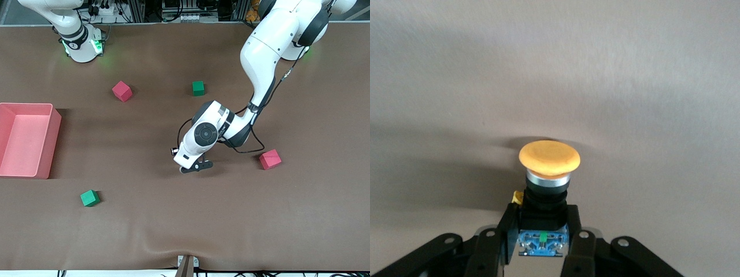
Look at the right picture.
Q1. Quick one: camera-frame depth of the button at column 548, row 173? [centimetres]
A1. About 13.3 cm.

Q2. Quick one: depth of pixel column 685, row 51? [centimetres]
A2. About 16.1 cm.

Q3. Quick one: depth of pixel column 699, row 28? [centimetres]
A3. About 15.7 cm.

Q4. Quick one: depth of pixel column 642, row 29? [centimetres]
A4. About 15.1 cm.

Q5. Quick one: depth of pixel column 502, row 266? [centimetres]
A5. About 10.7 cm.

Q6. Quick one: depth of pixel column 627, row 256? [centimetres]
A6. About 10.0 cm.

